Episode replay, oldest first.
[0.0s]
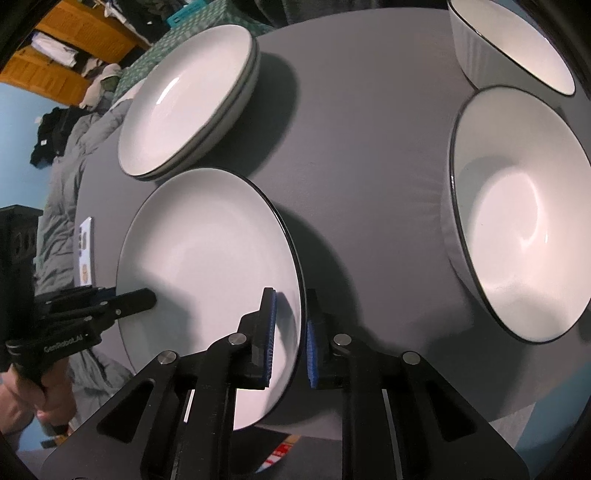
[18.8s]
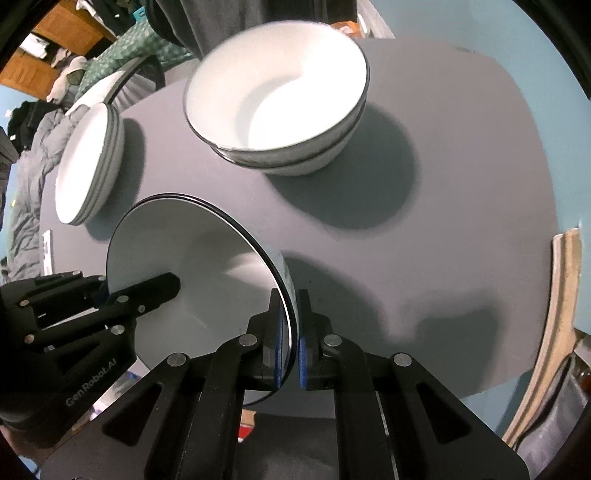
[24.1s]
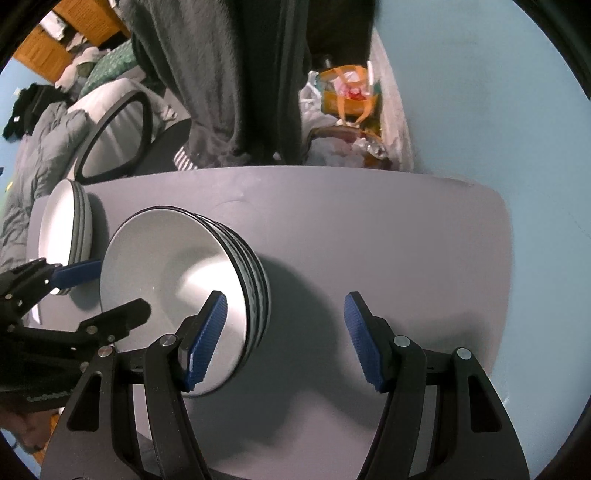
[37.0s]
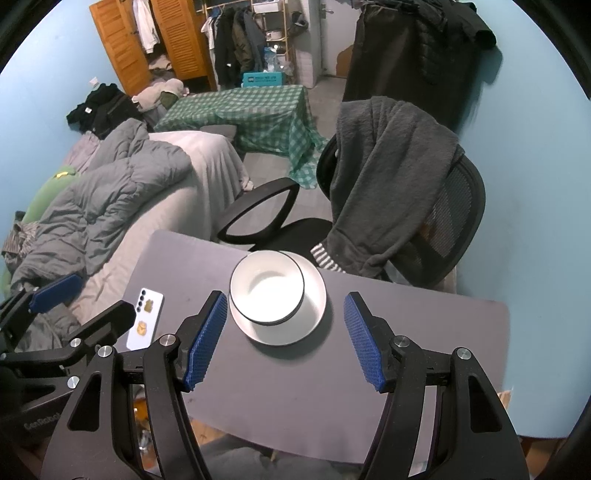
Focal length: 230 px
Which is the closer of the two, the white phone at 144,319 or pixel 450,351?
The closer one is pixel 450,351.

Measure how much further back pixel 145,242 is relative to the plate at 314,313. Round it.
About 17 inches.

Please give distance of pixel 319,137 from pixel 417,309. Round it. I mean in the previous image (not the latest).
Roughly 22 inches.

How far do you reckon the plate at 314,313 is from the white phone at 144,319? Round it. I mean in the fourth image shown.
It's about 14 inches.

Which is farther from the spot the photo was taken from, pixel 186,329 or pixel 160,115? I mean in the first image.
Pixel 160,115 lies farther out.

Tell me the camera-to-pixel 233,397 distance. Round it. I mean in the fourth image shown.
About 13 inches from the camera.

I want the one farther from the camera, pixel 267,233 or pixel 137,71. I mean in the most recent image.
Pixel 137,71 is further away.

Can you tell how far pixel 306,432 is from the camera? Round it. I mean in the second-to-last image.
Maybe 6 inches.

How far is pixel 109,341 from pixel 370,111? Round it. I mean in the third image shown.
It comes to 31 inches.

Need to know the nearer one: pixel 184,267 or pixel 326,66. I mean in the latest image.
The nearer one is pixel 184,267.

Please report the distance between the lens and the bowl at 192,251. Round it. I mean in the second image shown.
It's roughly 5 inches from the lens.

